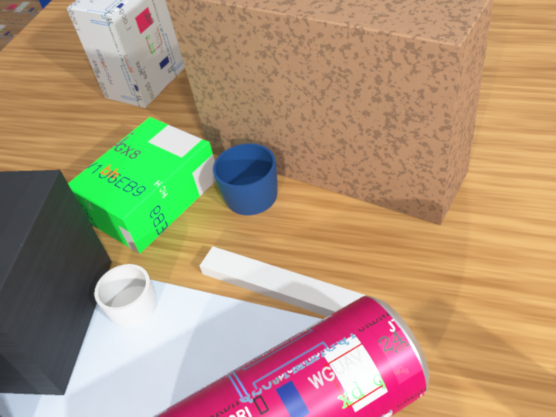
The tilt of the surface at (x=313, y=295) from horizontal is 0°.
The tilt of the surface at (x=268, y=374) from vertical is 77°.
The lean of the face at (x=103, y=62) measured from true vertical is 0°.
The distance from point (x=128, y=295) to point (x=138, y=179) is 7.4 centimeters.
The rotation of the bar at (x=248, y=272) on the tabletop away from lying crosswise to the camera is 26°.
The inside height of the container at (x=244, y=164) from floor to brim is 2.7 centimeters.
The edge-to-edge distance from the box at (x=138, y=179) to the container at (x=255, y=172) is 1.1 centimeters.
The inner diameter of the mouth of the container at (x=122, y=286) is 2.8 centimeters.
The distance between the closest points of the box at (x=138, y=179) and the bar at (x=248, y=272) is 4.3 centimeters.
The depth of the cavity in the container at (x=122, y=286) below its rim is 1.8 centimeters.
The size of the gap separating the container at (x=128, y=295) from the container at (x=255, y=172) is 7.2 centimeters.
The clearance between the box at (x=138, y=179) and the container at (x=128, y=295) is 2.5 centimeters.
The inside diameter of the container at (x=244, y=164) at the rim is 3.8 centimeters.
